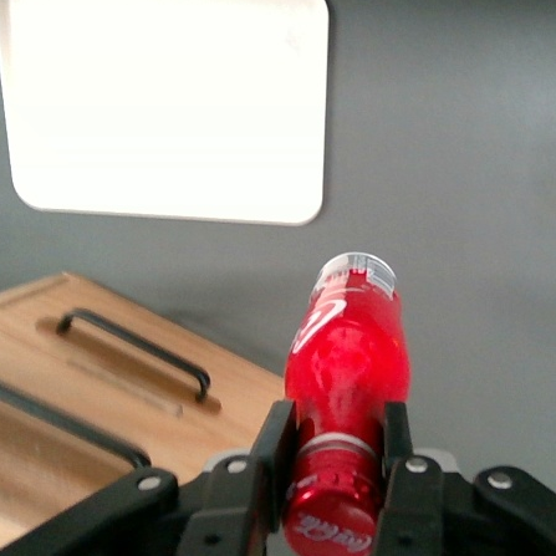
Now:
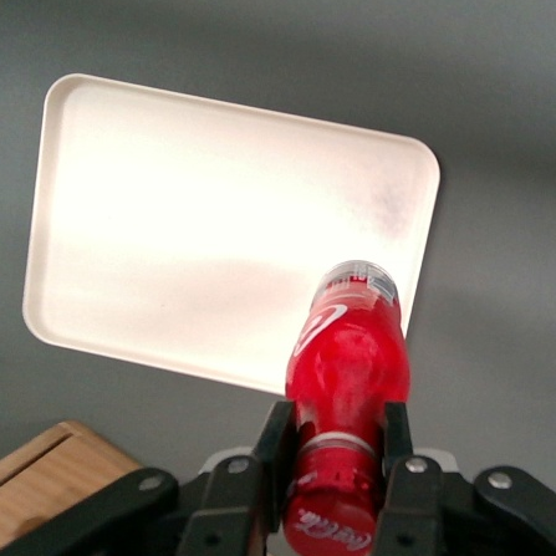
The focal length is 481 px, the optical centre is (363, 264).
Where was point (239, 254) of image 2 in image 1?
[178, 108]
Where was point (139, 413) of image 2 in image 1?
[123, 258]
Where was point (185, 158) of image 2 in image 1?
[119, 31]
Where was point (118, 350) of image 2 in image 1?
[96, 206]
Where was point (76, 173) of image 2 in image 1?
[32, 59]
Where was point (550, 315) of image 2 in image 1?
[441, 120]
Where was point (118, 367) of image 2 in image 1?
[99, 221]
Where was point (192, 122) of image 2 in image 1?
out of view
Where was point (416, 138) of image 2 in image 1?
out of view
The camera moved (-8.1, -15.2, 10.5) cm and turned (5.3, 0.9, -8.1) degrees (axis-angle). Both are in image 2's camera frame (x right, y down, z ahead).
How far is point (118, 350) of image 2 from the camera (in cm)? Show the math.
Same point in image 1: (96, 206)
Lens distortion: small
With the camera's turn undone = (96, 206) rotated by (-5.3, -0.9, 8.1) degrees = (97, 213)
Disparity in y = 213 − 350 = -137 px
Pixels from centre = 213 − 264 = -51 px
Depth = (focal length × move down − pixels from centre × move ahead) / disparity = (481 × (-15.2) − (-51) × 10.5) / (-137) = (-7311.2 − (-535.5)) / (-137) = -6775.7 / (-137) = 49.5 cm
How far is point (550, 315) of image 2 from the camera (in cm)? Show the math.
Same point in image 1: (441, 120)
Lens distortion: small
With the camera's turn undone = (441, 120) rotated by (-5.3, -0.9, 8.1) degrees = (448, 179)
Disparity in y = 179 − 315 = -136 px
Pixels from centre = 179 − 264 = -85 px
Depth = (focal length × move down − pixels from centre × move ahead) / disparity = (481 × (-15.2) − (-85) × 10.5) / (-136) = (-7311.2 − (-892.5)) / (-136) = -6418.7 / (-136) = 47.2 cm
